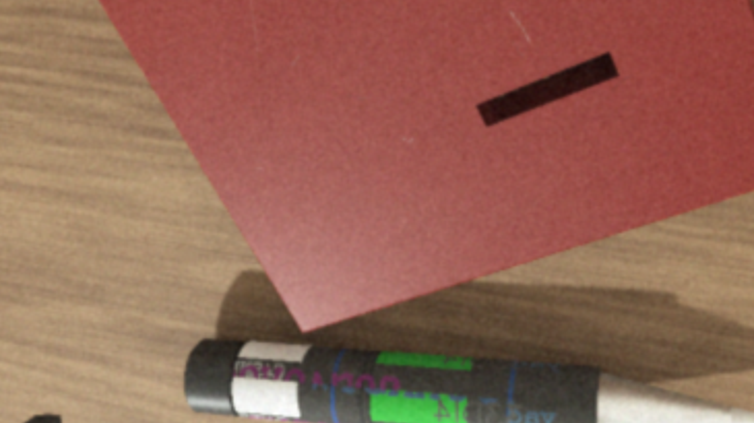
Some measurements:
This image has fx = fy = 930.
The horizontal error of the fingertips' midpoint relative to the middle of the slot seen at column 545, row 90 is 4.9 cm.
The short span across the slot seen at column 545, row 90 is 0.4 cm.
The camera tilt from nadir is 32°.
